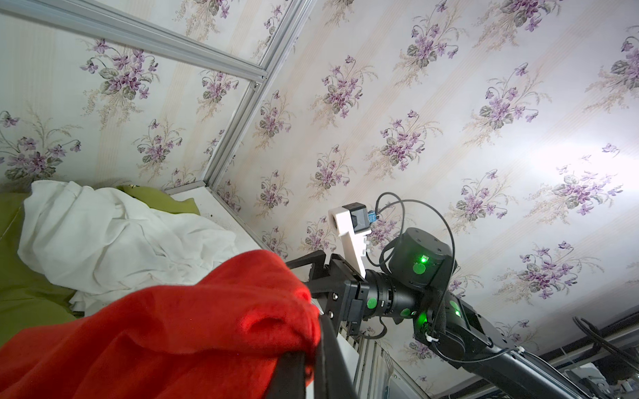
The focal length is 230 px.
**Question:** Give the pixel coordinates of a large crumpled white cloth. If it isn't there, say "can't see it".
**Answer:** <111, 243>

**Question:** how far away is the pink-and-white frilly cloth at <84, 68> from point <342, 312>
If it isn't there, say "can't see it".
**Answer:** can't see it

